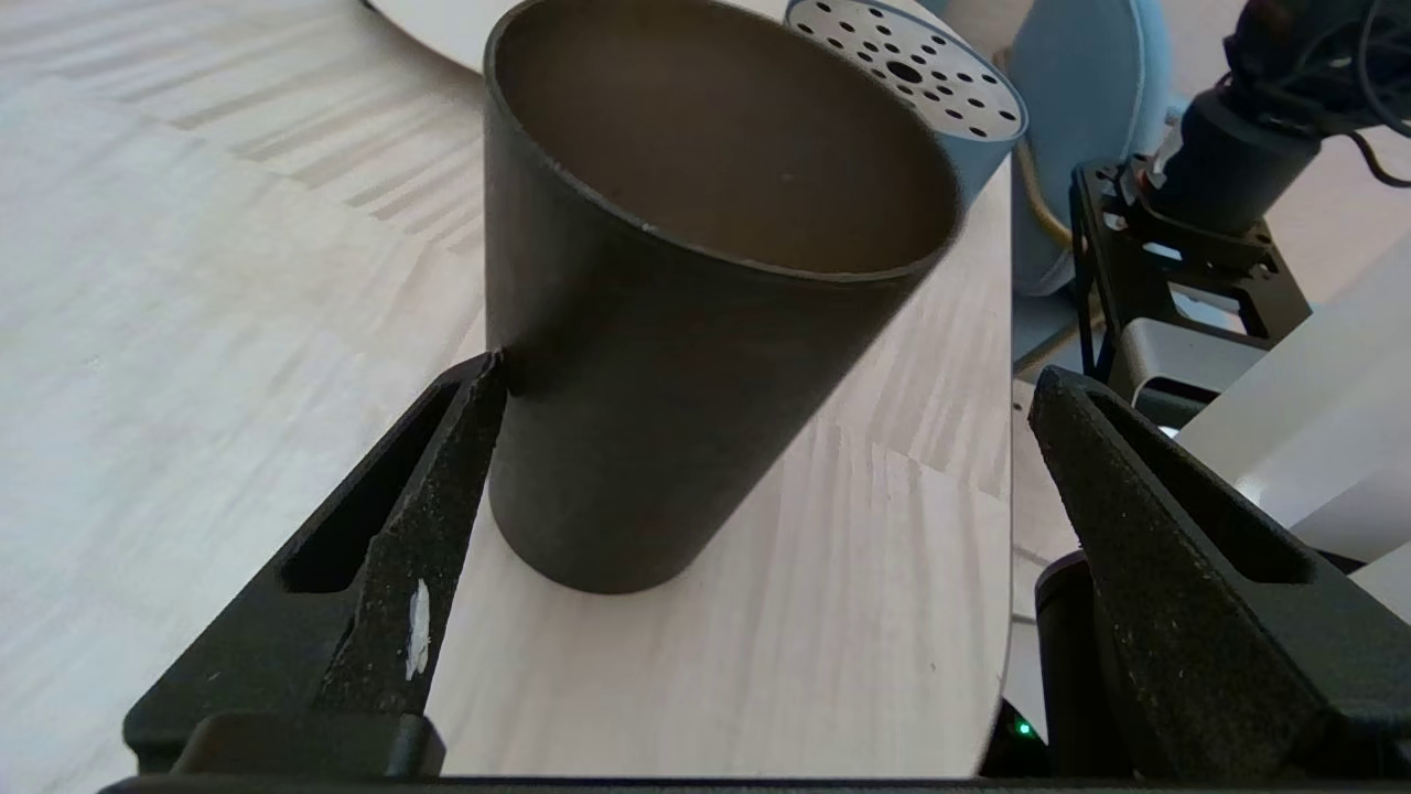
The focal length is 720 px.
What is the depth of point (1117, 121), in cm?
70.3
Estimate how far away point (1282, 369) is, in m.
0.296
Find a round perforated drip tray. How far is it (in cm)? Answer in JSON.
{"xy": [928, 67], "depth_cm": 34.2}
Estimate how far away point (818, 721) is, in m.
0.186
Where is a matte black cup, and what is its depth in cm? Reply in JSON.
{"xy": [722, 194], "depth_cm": 16.4}
